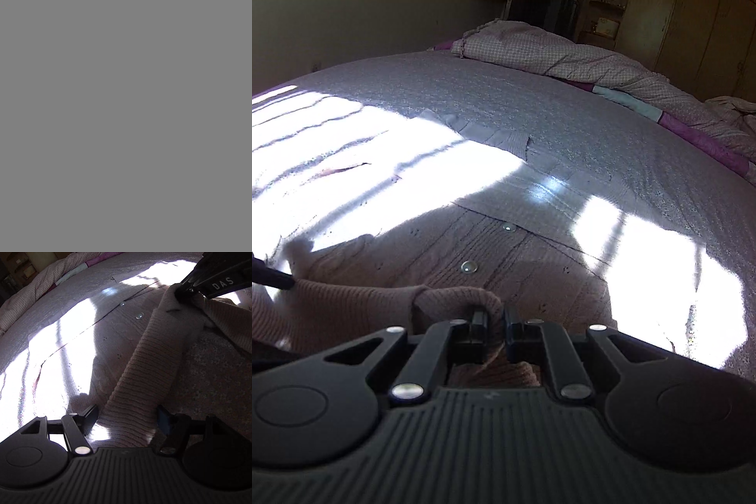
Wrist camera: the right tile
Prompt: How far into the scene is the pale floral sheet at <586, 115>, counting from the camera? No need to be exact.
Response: Approx. 26in

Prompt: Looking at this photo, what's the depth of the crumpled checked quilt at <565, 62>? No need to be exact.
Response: Approx. 36in

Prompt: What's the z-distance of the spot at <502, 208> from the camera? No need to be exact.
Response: Approx. 12in

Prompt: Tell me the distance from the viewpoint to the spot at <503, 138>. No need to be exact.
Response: Approx. 17in

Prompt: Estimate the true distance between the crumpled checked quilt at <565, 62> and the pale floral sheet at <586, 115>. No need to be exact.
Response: Approx. 18in

